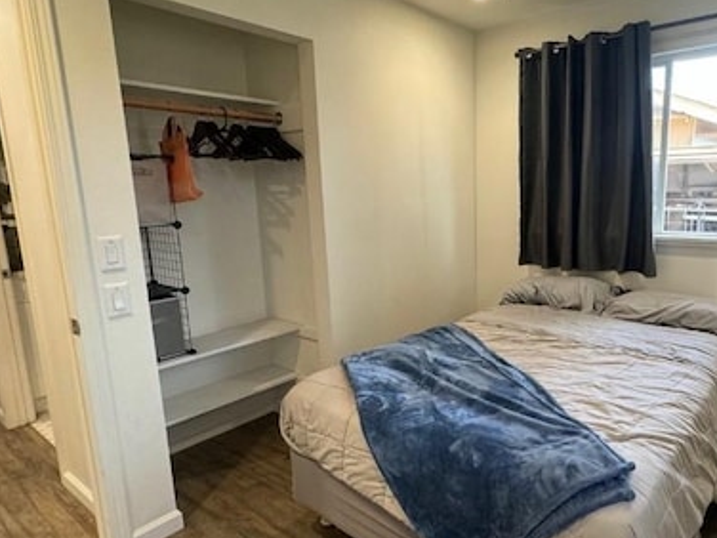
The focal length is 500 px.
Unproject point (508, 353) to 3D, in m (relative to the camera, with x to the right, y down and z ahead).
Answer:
(0.74, 0.41, 2.35)

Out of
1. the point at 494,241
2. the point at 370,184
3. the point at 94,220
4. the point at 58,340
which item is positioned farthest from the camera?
the point at 494,241

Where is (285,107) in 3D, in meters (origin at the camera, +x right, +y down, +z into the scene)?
(-0.39, -0.95, 3.11)

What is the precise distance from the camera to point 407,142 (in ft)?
10.8

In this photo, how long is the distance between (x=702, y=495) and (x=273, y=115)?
2.85 meters

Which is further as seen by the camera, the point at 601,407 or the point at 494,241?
the point at 494,241

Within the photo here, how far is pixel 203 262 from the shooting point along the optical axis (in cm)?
323

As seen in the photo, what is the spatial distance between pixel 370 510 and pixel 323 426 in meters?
0.36

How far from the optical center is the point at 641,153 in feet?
9.12

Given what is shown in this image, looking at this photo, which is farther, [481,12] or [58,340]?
[481,12]

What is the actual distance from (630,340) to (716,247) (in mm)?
958

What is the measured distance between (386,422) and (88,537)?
1.54 meters

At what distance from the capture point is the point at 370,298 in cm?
317

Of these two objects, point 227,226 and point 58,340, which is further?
point 227,226

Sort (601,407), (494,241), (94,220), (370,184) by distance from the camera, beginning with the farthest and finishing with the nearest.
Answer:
(494,241)
(370,184)
(94,220)
(601,407)

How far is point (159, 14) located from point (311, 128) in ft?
3.35

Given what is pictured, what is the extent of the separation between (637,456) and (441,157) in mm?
2549

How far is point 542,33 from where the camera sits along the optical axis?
327 cm

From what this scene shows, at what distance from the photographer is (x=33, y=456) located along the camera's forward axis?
3231 mm

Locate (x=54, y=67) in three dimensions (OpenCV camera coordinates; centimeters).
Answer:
(-102, -70, 199)

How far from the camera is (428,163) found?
3.44 m

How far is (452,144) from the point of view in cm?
360

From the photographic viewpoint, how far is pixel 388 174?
3.19m
